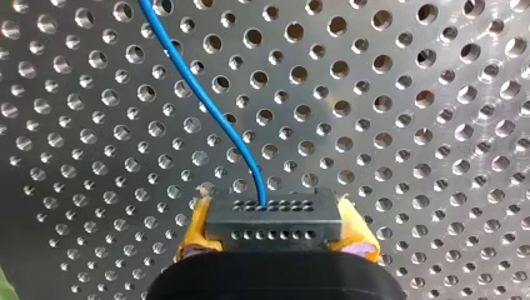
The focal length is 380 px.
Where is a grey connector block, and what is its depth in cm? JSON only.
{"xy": [291, 225], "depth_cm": 11.1}
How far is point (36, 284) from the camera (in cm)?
26.7
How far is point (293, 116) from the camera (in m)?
0.20
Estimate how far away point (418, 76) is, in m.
0.18
